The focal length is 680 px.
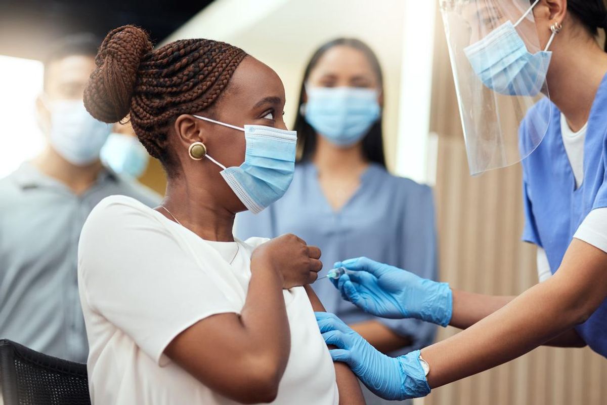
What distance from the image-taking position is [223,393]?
3.26ft

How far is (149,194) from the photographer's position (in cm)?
276

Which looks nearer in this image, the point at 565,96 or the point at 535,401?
the point at 565,96

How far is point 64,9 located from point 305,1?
66.7 inches

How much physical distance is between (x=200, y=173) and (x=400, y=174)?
241 cm

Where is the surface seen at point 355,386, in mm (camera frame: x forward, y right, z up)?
(1248, 96, -338)

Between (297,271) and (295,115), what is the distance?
4.69ft

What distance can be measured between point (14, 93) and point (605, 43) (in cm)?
326

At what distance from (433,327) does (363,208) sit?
46 cm

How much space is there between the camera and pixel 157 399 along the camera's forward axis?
3.37ft

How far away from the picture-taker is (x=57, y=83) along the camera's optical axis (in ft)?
8.41

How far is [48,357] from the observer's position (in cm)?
113

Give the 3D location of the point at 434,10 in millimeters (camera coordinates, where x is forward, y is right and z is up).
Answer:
(3455, 670, 980)

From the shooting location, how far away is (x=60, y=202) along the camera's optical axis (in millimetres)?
2441

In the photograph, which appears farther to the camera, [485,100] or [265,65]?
[485,100]

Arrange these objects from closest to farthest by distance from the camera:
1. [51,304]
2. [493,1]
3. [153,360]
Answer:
1. [153,360]
2. [493,1]
3. [51,304]

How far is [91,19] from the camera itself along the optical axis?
4.71 m

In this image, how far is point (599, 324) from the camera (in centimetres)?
163

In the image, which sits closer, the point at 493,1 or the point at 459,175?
the point at 493,1

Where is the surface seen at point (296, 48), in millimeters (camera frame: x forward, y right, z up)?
(4598, -50, 1043)

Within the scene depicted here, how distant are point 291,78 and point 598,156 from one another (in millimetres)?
3148

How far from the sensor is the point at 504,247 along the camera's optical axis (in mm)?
3432

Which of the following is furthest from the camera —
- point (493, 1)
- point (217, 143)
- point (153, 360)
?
point (493, 1)
